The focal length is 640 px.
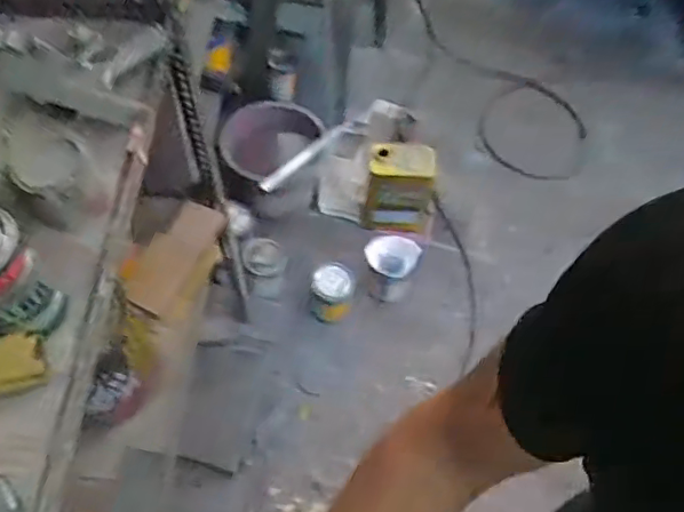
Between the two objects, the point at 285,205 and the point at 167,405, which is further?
the point at 285,205

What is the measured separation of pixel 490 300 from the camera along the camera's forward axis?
1609 mm

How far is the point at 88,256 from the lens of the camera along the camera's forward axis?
0.659 metres

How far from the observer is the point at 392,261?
1.509m

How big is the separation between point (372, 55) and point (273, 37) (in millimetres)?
348

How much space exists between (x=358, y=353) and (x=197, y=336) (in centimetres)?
38.0

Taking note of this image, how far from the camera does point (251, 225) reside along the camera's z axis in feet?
5.317

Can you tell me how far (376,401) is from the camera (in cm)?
148.2

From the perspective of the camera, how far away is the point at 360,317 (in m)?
1.507

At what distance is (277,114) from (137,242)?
2.327 feet

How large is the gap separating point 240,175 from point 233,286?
0.271 metres

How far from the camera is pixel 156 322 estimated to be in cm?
103.8

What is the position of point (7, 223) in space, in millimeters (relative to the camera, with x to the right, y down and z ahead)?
(-273, -27, 526)

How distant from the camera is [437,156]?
1.548 metres

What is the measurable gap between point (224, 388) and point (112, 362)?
57.4 cm

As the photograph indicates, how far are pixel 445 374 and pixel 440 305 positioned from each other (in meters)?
0.162

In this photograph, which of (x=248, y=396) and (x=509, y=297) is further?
(x=509, y=297)

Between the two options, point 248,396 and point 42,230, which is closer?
point 42,230

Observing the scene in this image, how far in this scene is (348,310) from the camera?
150.0 cm

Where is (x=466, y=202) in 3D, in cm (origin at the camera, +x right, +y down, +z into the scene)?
(31.9, -13.7, 165.3)

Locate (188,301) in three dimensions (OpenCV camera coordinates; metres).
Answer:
(-0.280, 0.082, 1.174)

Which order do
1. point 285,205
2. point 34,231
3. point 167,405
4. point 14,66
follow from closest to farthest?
point 34,231
point 14,66
point 167,405
point 285,205

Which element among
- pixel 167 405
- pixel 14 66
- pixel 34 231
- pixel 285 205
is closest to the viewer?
pixel 34 231
